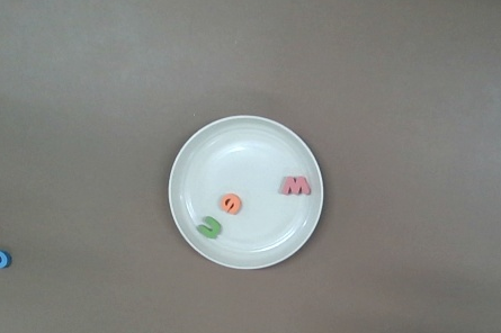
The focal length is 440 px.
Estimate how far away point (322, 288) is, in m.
0.605
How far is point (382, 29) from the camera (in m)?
0.548
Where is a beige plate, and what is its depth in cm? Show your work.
Location: (250, 153)
Edge pixels: (168, 192), (323, 192)
Size in pixels = 323 - 168 = 155 px
Actual size ≈ 20.1 cm
Depth = focal length × actual size / size in pixels = 440 × 20.1 / 155 = 57.1 cm
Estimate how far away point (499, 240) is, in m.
0.589
